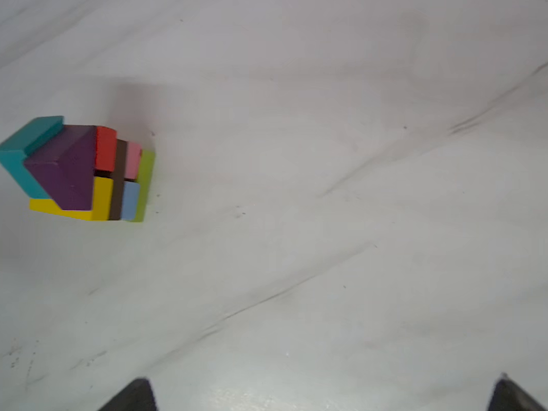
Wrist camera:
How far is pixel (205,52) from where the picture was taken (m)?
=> Depth: 0.311 meters.
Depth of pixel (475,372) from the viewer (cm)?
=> The camera is 21.9 centimeters from pixel (475,372).
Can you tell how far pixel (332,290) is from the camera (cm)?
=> 25.9 centimeters.
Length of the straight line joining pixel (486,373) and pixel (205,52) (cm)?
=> 32.0 centimeters
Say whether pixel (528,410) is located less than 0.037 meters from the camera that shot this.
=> no
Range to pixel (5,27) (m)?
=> It's 0.405 meters away.
